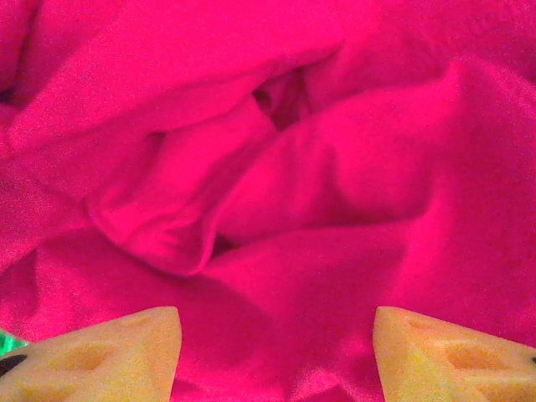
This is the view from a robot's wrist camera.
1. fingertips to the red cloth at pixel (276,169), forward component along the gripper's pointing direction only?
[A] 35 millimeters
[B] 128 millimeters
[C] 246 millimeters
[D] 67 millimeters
A
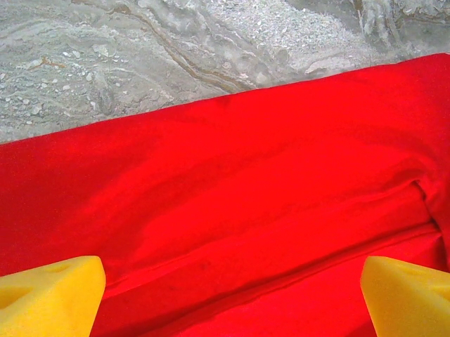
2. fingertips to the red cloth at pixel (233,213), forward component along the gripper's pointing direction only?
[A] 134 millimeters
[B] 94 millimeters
B
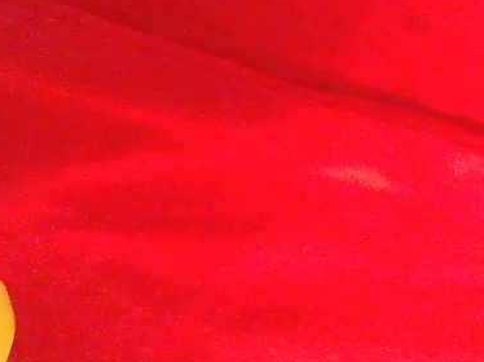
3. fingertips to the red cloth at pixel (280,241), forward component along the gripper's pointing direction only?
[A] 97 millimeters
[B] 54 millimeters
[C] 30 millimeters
B
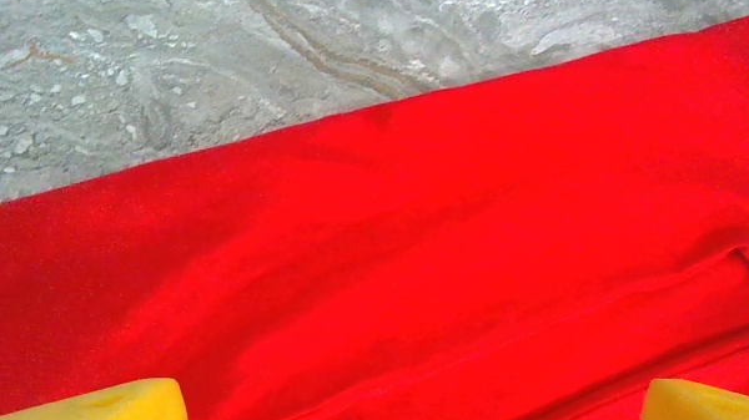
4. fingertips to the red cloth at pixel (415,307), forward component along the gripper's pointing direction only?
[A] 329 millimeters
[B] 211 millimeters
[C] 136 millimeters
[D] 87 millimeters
D
